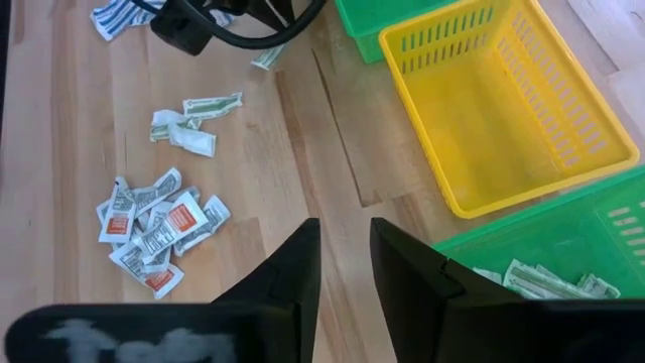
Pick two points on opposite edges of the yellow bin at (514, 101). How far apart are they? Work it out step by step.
True span ≈ 11.4 cm
Edge pixels: (416, 132), (583, 70)
Apparent span = √((583 − 416)² + (132 − 70)²) = 178 px
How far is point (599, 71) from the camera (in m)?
0.27
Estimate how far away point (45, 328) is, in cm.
3.5
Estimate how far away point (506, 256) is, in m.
0.24
